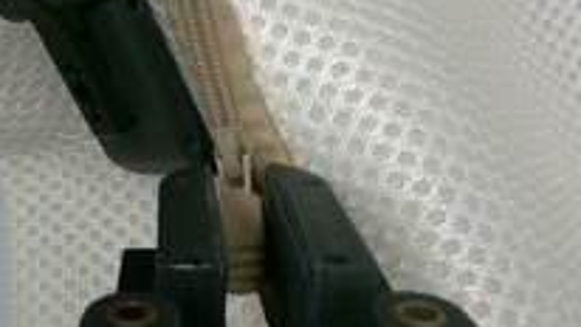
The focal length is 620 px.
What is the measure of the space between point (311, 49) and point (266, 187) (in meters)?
0.030

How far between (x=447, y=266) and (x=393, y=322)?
50 mm

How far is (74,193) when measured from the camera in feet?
0.459

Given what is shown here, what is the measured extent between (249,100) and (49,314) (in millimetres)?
81

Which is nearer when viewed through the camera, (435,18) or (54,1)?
(54,1)

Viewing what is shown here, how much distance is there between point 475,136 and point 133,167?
6.6 centimetres

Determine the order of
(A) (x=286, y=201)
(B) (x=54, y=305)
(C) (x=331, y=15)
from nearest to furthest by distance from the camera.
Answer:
(A) (x=286, y=201) → (C) (x=331, y=15) → (B) (x=54, y=305)

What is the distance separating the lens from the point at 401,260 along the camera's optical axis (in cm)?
11.6

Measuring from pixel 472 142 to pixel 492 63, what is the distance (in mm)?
29

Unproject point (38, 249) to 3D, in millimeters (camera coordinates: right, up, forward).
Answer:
(-61, -21, 140)

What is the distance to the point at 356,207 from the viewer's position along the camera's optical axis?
113 millimetres

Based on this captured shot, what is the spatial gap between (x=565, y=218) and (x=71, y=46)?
4.27 inches

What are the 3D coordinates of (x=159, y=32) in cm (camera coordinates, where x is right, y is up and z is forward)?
(-2.3, 2.3, 10.4)

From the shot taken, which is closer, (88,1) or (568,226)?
(88,1)

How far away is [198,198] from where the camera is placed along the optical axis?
0.086 metres

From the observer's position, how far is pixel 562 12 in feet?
0.518

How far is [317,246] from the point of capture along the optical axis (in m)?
0.075

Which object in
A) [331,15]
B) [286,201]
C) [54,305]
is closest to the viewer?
[286,201]

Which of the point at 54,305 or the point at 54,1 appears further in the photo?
the point at 54,305

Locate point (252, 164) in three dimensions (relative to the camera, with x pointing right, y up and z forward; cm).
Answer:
(-0.6, 0.0, 9.6)

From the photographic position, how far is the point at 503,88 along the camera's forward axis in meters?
0.145

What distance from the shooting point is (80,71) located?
0.338 feet

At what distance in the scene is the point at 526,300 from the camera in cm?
12.0
